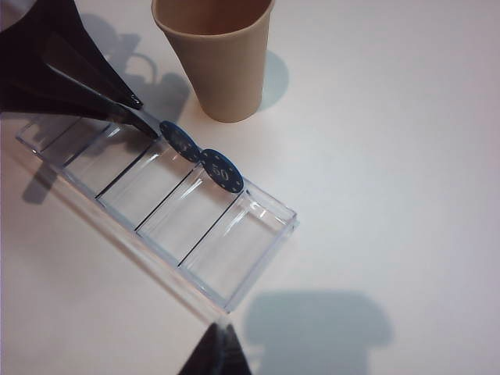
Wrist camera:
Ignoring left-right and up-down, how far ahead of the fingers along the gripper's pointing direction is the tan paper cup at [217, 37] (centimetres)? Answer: 15.6 cm
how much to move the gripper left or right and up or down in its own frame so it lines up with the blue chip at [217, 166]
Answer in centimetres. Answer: 1.9 cm left and 3.2 cm down
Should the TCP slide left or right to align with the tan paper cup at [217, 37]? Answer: left
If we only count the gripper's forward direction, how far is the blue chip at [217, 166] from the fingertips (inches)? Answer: 5.9 in
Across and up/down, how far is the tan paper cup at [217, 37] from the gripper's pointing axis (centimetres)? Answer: 1.5 cm left and 4.8 cm up
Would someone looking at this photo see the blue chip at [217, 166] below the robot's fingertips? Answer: no
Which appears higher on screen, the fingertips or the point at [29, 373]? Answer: the fingertips
